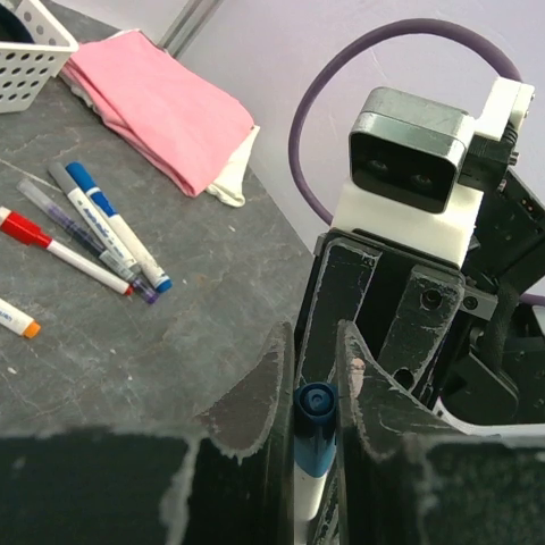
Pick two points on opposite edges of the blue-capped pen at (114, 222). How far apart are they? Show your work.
True span ≈ 14.3 cm
Opposite edges: (69, 163), (167, 290)
Span in pixels = sqrt((167 - 69)^2 + (290 - 163)^2) = 160 px
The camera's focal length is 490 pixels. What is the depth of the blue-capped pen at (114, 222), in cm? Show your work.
Distance from the camera = focal length * true span / span in pixels = 490 * 14.3 / 160 = 43.8 cm
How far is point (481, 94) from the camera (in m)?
0.64
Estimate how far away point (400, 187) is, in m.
0.20
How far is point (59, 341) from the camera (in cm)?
33.6
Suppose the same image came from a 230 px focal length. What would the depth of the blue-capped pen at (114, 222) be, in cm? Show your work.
Distance from the camera = focal length * true span / span in pixels = 230 * 14.3 / 160 = 20.6 cm
